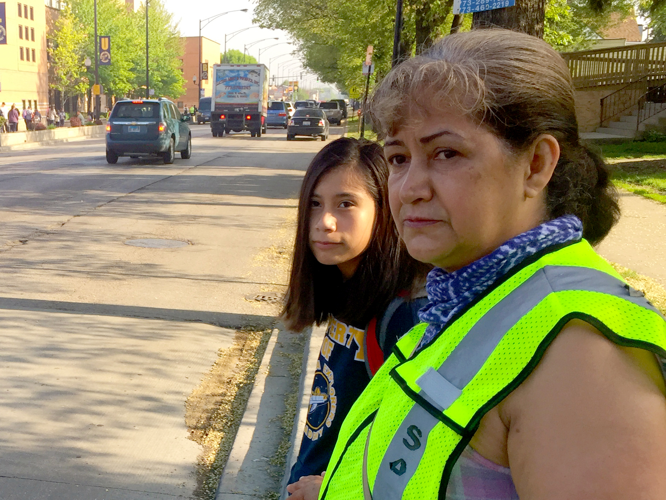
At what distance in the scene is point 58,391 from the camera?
4.46 m

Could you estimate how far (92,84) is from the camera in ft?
219

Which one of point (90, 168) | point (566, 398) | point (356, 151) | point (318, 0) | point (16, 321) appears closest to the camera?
point (566, 398)

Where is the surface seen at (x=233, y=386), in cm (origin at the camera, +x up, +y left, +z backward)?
(-91, 66, -486)

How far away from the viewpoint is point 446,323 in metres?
1.14

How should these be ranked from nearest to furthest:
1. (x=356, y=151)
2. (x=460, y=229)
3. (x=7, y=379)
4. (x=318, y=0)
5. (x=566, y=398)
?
(x=566, y=398)
(x=460, y=229)
(x=356, y=151)
(x=7, y=379)
(x=318, y=0)

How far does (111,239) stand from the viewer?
9.63m

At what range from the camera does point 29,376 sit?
4664 millimetres

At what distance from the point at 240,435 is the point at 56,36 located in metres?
58.2

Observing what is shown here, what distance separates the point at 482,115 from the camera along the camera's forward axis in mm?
1182

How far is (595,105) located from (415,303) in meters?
27.0

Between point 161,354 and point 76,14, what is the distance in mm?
64546

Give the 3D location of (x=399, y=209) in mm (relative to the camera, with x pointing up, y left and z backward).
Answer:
(73, -120, -1321)

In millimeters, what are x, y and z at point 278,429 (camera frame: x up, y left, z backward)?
(-1018, 312, -4152)

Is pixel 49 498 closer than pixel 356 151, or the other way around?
pixel 356 151

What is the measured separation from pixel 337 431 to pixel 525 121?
1227 millimetres

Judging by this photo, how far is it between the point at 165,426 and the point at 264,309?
2668 mm

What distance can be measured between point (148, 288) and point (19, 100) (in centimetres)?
5825

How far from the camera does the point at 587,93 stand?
2723 cm

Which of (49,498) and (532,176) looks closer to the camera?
(532,176)

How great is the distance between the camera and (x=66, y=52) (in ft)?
178

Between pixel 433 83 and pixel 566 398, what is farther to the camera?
pixel 433 83

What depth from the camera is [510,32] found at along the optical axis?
4.17 feet
